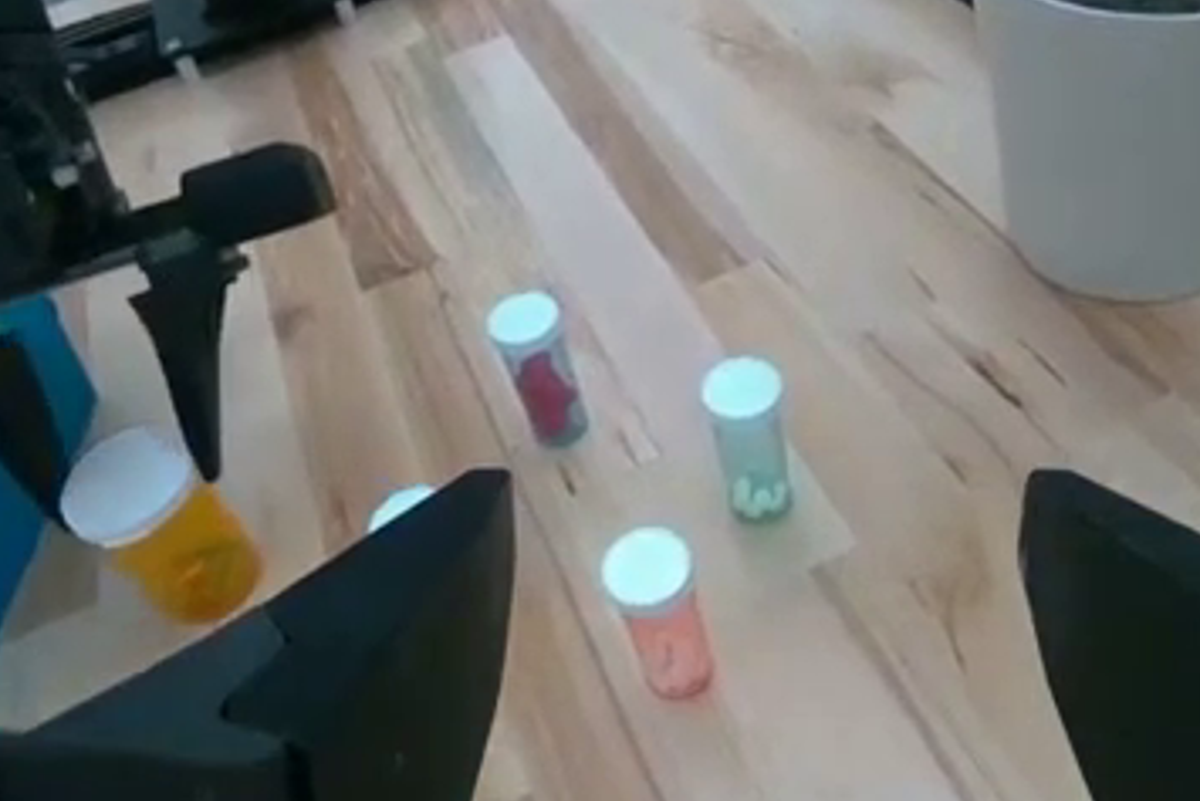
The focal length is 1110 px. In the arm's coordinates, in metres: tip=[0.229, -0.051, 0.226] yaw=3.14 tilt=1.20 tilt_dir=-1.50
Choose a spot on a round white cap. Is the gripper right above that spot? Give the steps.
Round white cap: pixel (741, 390)
Where the gripper would land: below the picture
Error right in the picture ≈ -0.015 m
Error up in the picture ≈ 0.182 m
Picture right, in the arm's axes = (cos(yaw), sin(yaw)) = (cos(3.14), sin(3.14)) = (-1.000, 0.002)
Picture up, in the arm's axes = (-sin(yaw), cos(yaw)) = (-0.002, -1.000)
Move = error right × picture right + error up × picture up = -0.015 × (-1.000, 0.002) + 0.182 × (-0.002, -1.000) = (0.015, -0.182) m
Goal = tip + move = (0.229, -0.051) + (0.015, -0.182) = (0.244, -0.233) m
Distance to move = √(0.015² + (-0.182)²) = 0.183 m
Lined up (within 0.02 m)? 0.183 ≥ 0.02, so no
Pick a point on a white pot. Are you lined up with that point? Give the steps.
White pot: pixel (1154, 106)
Where the gripper would land: below the picture
Error right in the picture ≈ 0.129 m
Error up in the picture ≈ 0.244 m
Picture right, in the arm's axes = (cos(yaw), sin(yaw)) = (cos(3.14), sin(3.14)) = (-1.000, 0.002)
Picture up, in the arm's axes = (-sin(yaw), cos(yaw)) = (-0.002, -1.000)
Move = error right × picture right + error up × picture up = 0.129 × (-1.000, 0.002) + 0.244 × (-0.002, -1.000) = (-0.129, -0.244) m
Goal = tip + move = (0.229, -0.051) + (-0.129, -0.244) = (0.100, -0.295) m
Distance to move = √((-0.129)² + (-0.244)²) = 0.276 m
Lined up (within 0.02 m)? 0.276 ≥ 0.02, so no
